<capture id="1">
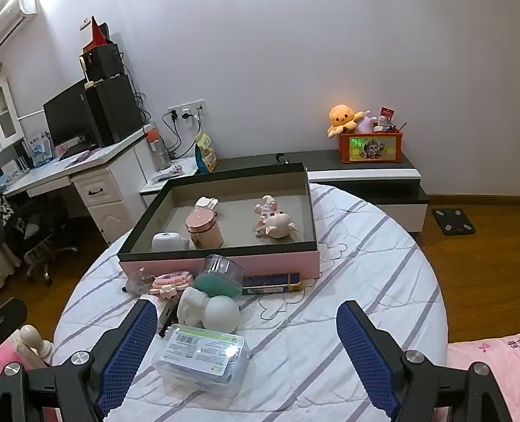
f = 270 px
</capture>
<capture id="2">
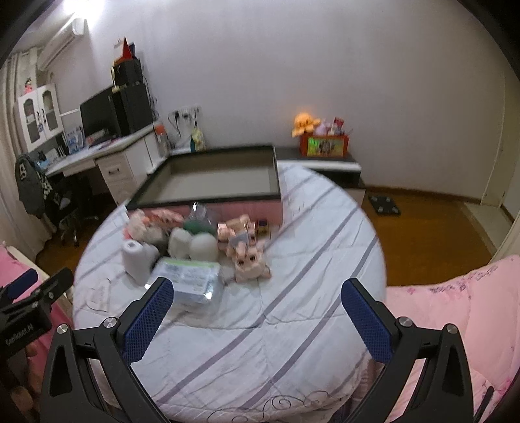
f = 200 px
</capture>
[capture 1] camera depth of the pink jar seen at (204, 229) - 37 cm.
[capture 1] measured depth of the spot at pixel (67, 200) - 194 cm.
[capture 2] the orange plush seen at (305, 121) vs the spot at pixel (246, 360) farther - The orange plush seen at (305, 121).
